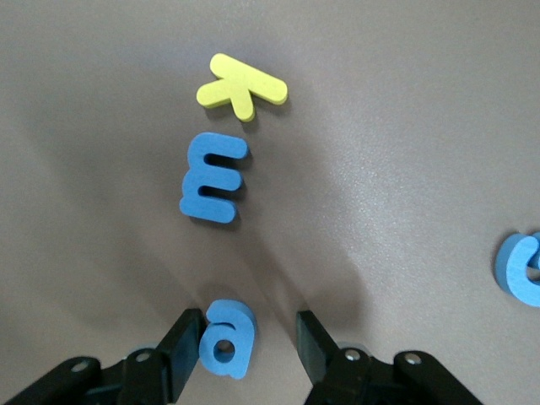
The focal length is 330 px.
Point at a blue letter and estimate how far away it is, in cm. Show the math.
Position in the image: (205, 207)
Edges: (188, 171), (242, 182)
Size in the image = sqrt((242 - 188)^2 + (182 - 171)^2) = 55 px
Actual size ≈ 2.3 cm
Depth = focal length * actual size / size in the image = 330 * 2.3 / 55 = 13.8 cm
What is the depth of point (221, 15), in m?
0.137
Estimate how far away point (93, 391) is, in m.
0.101
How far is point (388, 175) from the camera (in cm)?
14.0
